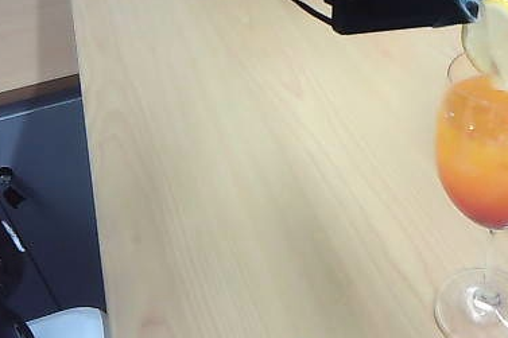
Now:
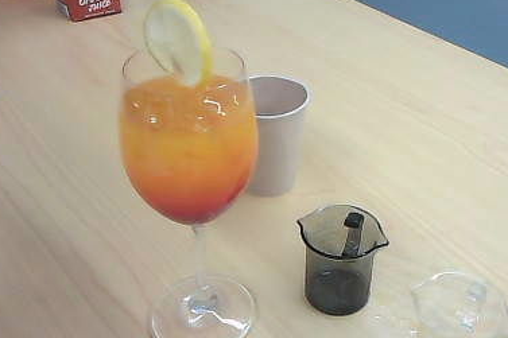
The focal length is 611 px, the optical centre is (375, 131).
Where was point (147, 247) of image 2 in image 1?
[431, 228]
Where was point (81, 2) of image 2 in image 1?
out of view
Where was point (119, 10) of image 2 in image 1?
out of view
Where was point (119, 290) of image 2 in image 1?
[406, 267]
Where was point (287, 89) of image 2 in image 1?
out of view
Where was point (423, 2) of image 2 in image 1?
out of view
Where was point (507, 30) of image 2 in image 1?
out of view
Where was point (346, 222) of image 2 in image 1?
out of view
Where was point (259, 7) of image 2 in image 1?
out of view
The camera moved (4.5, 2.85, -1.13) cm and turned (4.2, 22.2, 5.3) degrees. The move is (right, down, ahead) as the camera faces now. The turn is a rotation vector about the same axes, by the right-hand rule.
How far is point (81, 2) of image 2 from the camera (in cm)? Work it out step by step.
Match in image 1: out of view, so can't triangulate
Depth ≈ 84.7 cm
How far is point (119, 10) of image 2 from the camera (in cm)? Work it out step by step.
Match in image 1: out of view, so can't triangulate
Depth ≈ 88.8 cm
